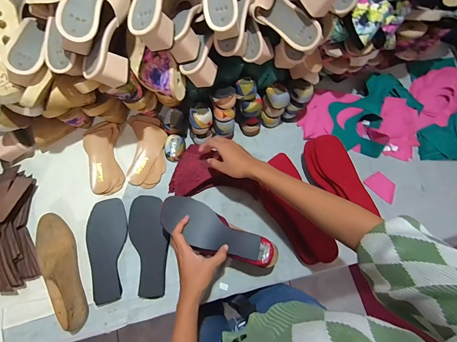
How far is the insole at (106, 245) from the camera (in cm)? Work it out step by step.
Endpoints: (107, 199), (106, 304)
Physical size ≈ 23.2 cm
Size in the image = √((107 - 106)² + (304 - 199)²) = 105 px
Focal length ≈ 280 px
Depth = focal length × physical size / size in the image = 280 × 23.2 / 105 = 61.9 cm
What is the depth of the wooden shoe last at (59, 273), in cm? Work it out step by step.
Endpoints: (49, 212), (72, 334)
Physical size ≈ 25.5 cm
Size in the image = √((72 - 49)² + (334 - 212)²) = 124 px
Depth = focal length × physical size / size in the image = 280 × 25.5 / 124 = 57.6 cm
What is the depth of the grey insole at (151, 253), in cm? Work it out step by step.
Endpoints: (142, 195), (158, 298)
Physical size ≈ 23.2 cm
Size in the image = √((158 - 142)² + (298 - 195)²) = 104 px
Depth = focal length × physical size / size in the image = 280 × 23.2 / 104 = 62.5 cm
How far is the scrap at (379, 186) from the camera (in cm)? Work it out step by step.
Endpoints: (364, 180), (392, 203)
Physical size ≈ 9.2 cm
Size in the image = √((392 - 364)² + (203 - 180)²) = 36 px
Depth = focal length × physical size / size in the image = 280 × 9.2 / 36 = 71.6 cm
